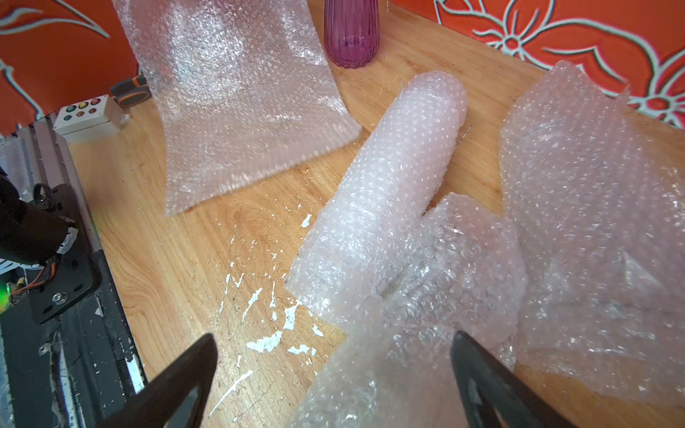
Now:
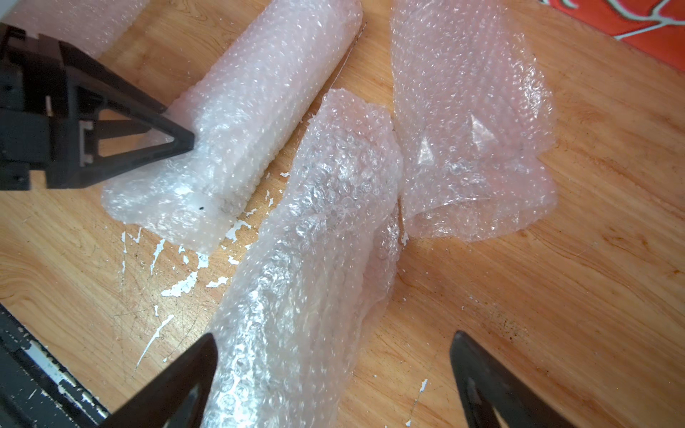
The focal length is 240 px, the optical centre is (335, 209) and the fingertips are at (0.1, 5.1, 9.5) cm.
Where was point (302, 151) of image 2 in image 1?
[419, 247]
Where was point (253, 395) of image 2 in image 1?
out of view
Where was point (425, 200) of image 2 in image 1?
[561, 336]
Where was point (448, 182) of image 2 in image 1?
[599, 326]
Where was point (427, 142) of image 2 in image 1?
[558, 266]
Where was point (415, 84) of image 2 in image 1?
[540, 200]
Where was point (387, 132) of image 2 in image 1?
[514, 247]
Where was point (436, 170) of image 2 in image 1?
[578, 304]
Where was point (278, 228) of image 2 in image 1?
[397, 327]
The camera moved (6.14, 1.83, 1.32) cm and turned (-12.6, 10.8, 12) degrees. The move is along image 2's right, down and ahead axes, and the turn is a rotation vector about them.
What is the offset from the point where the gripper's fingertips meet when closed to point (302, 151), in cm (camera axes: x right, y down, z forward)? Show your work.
Match in image 1: (419, 247)
Lens distortion: small
Corrected for the turn = (419, 247) rotated by (12.6, -10.8, -12) degrees = (371, 181)
Parallax in x = 371 - 302 = 69 px
Pixels from centre = 371 - 335 = 36 px
Depth = (focal length * move right - pixels from centre * move ahead) / parallax = (240 * 6.14 - 36 * 1.32) / 69 = (1473.6 - 47.52) / 69 = 1426.08 / 69 = 20.7 cm
Right of the camera ≈ -2.9 cm
Down from the camera ≈ -4.7 cm
From the fingertips = (right, down, depth) - fingertips = (-2.9, -4.7, 20.7) - (0.1, 5.1, 9.5) = (-3.0, -9.8, 11.2) cm
Between the fingers? no
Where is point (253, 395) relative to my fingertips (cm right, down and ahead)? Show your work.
Match in image 1: out of view, so can't triangulate
Estimated depth ≈ 13.6 cm
Right of the camera ≈ -4.7 cm
Down from the camera ≈ 9.8 cm
From the fingertips = (right, down, depth) - fingertips = (-4.7, 9.8, 13.6) - (0.1, 5.1, 9.5) = (-4.8, 4.7, 4.1) cm
Between the fingers? no
